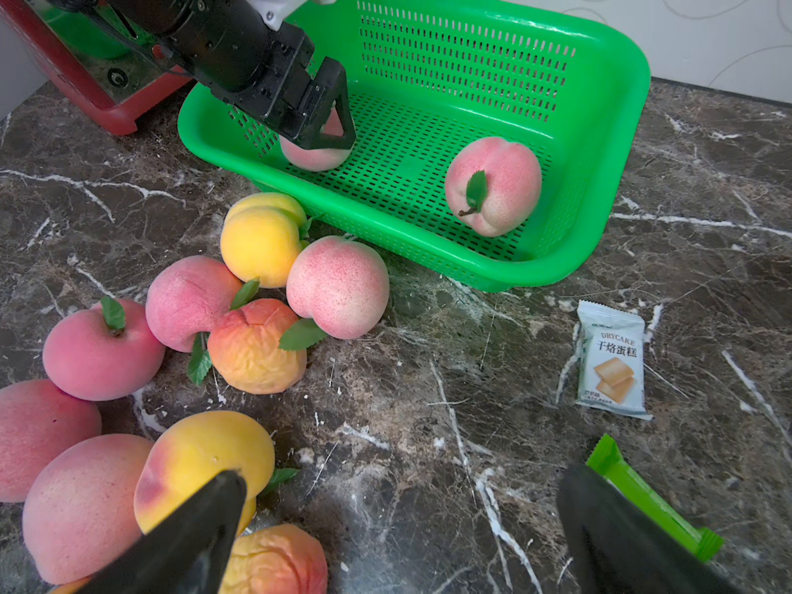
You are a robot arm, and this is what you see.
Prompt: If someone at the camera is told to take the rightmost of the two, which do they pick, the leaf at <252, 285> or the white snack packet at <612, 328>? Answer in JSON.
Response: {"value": "the white snack packet"}

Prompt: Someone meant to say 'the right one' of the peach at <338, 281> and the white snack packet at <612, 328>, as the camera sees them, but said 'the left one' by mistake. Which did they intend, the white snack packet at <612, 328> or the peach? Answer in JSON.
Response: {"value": "the white snack packet"}

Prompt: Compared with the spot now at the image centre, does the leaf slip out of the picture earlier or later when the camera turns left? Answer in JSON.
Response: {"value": "later"}

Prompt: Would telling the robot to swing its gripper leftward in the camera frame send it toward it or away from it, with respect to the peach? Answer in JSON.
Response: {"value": "toward it"}

